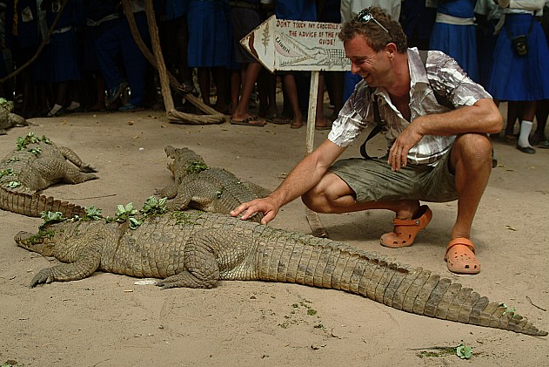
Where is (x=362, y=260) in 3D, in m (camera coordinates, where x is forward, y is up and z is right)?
(3.52, -0.44, 0.50)

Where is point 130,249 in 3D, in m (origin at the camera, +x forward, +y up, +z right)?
(3.90, -0.42, -0.90)

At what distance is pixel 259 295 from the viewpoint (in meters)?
3.54

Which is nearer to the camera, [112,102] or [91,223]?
[91,223]

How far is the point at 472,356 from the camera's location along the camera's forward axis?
9.31 ft

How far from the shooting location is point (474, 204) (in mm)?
3960

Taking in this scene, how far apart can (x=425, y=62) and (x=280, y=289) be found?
1.67 metres

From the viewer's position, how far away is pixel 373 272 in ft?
11.3

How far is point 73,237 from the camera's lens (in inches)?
161

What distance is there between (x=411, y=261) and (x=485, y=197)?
1877mm

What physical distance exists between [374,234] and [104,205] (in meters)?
2.31

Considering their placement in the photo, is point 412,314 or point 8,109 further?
point 8,109

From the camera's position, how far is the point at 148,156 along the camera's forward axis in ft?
23.3

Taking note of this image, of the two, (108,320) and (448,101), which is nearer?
(108,320)

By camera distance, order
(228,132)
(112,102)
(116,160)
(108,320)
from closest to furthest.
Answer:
(108,320), (116,160), (228,132), (112,102)

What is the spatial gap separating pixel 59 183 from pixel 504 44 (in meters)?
5.65

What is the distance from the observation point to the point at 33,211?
16.3 ft

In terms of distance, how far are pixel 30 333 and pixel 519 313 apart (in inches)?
99.7

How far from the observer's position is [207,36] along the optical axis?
9493mm

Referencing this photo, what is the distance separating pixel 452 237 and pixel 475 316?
104cm

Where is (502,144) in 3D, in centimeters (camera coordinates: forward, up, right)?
(824, 52, 303)

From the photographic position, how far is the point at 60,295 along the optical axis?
353 cm

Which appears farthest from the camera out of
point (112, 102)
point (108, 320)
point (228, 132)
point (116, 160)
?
point (112, 102)
